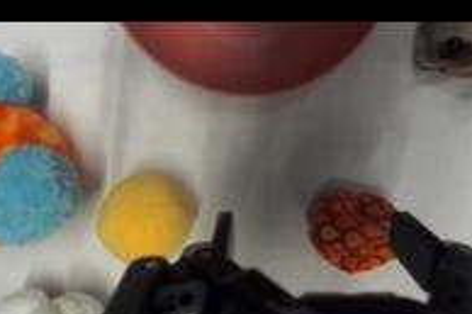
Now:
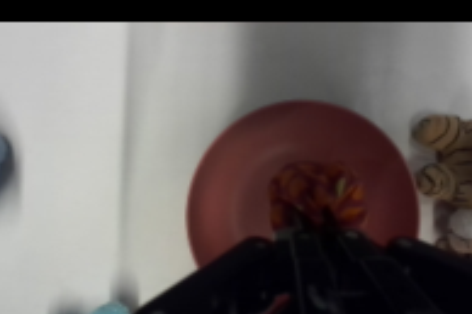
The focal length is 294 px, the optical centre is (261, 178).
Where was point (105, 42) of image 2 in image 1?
out of view
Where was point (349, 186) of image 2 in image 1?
moved
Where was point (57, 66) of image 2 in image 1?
out of view
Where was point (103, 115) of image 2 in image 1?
out of view
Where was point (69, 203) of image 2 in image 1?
out of view
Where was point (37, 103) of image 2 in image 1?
out of view
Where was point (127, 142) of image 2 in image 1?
out of view
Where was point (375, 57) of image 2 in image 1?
out of view
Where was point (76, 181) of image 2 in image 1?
out of view
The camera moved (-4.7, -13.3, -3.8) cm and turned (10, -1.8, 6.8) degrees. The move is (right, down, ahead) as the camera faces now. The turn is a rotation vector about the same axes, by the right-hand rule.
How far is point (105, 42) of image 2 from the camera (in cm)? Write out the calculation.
Match in image 1: out of view, so can't triangulate
Depth ≈ 27.7 cm
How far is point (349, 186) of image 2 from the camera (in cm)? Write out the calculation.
Match in image 1: it moved, so can't triangulate
Depth ≈ 15.0 cm
